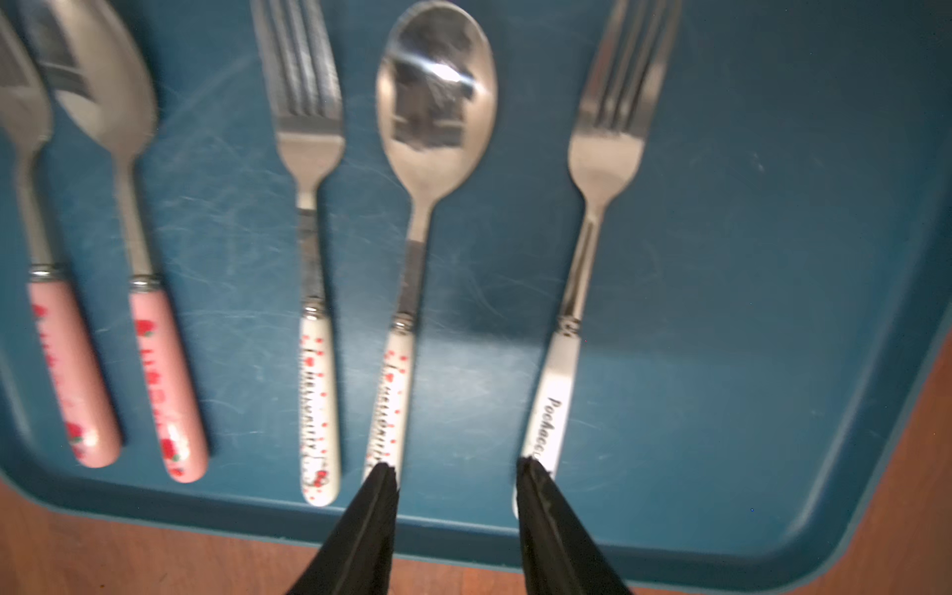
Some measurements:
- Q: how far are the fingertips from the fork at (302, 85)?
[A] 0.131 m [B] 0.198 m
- A
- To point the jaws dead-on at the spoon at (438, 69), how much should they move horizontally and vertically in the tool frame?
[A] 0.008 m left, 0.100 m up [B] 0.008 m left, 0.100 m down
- A
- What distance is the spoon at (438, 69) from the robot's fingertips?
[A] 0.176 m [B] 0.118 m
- B
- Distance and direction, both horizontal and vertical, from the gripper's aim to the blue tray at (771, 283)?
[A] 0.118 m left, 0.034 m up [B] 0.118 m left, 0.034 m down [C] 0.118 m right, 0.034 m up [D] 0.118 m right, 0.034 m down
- C
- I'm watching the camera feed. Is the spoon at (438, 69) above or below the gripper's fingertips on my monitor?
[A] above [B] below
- A
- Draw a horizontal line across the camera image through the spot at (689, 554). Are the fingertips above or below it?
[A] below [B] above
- B
